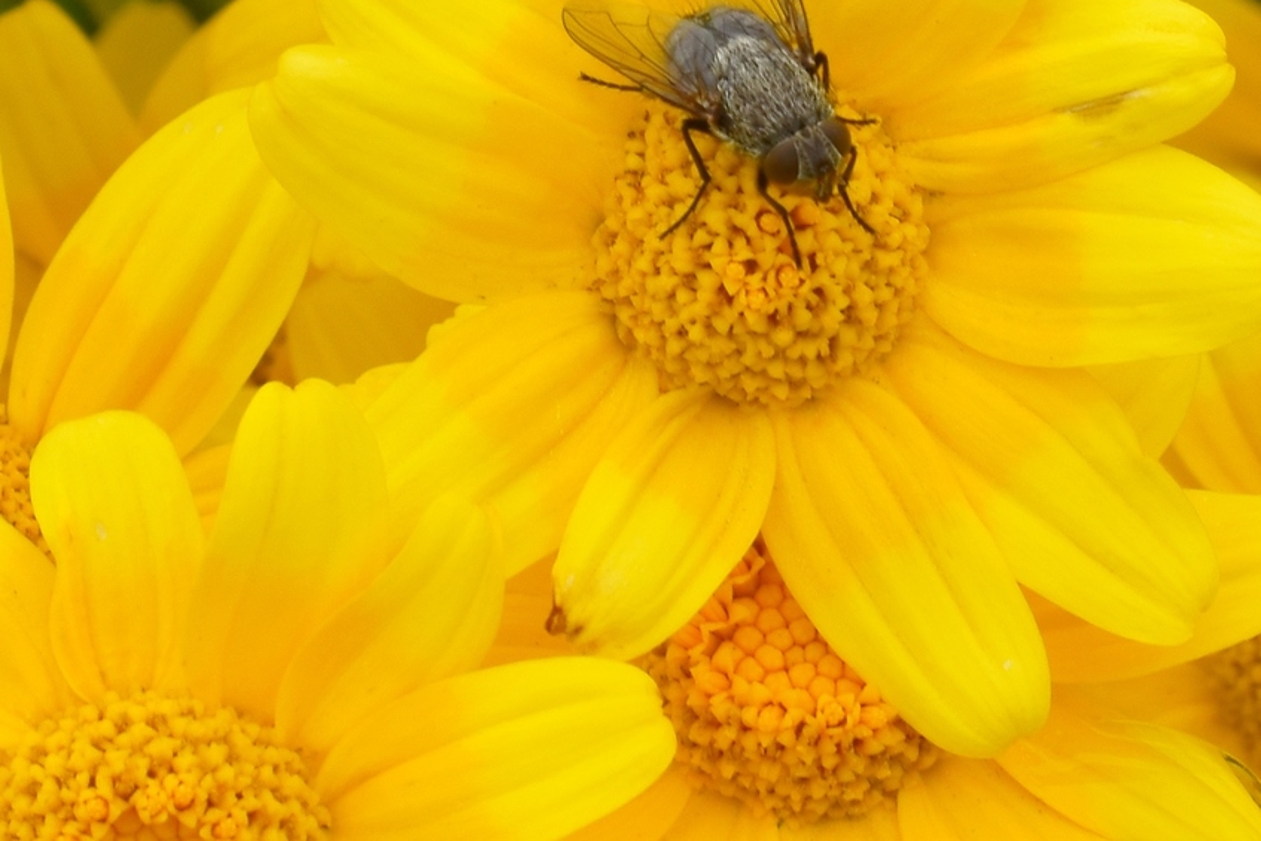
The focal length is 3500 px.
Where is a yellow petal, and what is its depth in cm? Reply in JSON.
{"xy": [902, 570], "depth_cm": 11.1}
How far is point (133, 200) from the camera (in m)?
0.117
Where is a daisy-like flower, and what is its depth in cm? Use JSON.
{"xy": [724, 292], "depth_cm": 11.3}
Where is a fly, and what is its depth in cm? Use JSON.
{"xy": [736, 67], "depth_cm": 11.5}
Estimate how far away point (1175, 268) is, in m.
0.110
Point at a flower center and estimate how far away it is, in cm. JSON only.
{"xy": [752, 270], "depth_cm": 11.3}
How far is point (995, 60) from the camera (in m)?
0.113
